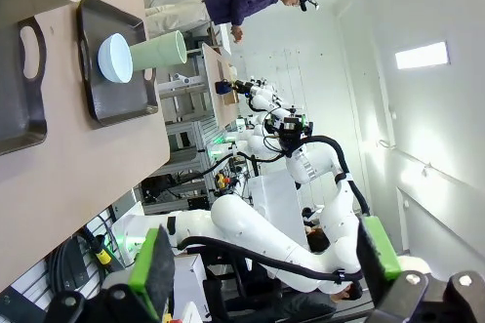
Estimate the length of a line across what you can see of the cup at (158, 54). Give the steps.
Physical size ≈ 7.3 cm
Endpoints: (155, 38), (161, 66)
Apparent size = √((161 − 155)² + (66 − 38)²) = 29 px
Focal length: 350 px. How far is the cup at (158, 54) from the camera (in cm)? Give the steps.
Depth = focal length × physical size / apparent size = 350 × 7.3 / 29 = 88.1 cm
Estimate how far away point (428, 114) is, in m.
3.149
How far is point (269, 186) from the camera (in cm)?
282.7
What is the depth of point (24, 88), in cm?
43.3
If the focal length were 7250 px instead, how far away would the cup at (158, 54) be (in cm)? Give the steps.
Depth = focal length × physical size / apparent size = 7250 × 7.3 / 29 = 1825.0 cm
